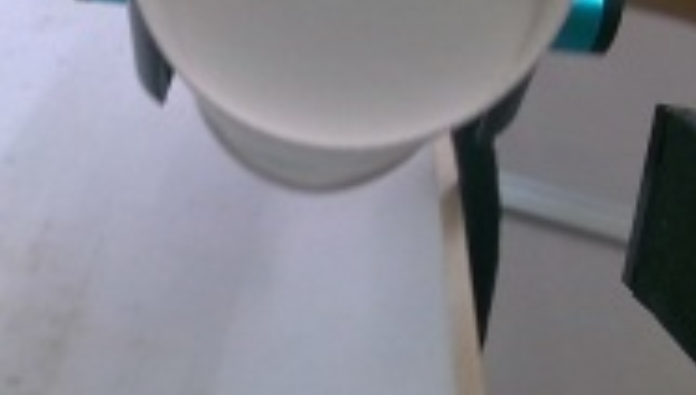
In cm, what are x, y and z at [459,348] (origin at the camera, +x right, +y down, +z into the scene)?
(4.1, 5.7, 32.9)

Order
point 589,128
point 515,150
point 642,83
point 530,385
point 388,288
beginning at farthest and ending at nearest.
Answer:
1. point 642,83
2. point 589,128
3. point 515,150
4. point 530,385
5. point 388,288

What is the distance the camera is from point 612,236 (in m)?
1.346

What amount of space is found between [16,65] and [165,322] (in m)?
0.172

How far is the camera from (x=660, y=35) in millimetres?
1911

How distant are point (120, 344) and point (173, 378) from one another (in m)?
0.023

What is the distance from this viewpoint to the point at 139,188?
0.345 m

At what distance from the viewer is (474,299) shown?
0.353 m

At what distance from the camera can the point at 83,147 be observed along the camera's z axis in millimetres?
353

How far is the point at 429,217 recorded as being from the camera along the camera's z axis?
382 mm

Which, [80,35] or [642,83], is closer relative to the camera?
[80,35]

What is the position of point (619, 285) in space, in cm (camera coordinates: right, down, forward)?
(38.7, 12.4, 127.6)

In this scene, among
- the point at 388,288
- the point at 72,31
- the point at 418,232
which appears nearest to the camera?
the point at 388,288

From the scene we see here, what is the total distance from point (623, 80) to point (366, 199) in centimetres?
146.2

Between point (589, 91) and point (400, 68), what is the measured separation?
162.9 cm

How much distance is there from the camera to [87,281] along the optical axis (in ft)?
0.987

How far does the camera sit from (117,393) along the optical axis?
27.1 centimetres

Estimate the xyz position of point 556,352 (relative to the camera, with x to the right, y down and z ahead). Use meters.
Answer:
(0.268, 0.201, 1.151)

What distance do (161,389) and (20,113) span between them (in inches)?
6.27

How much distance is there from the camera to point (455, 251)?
37.1cm

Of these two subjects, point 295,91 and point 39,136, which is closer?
point 295,91

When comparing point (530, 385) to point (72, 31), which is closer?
point (72, 31)

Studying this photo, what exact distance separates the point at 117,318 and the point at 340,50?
0.218 m
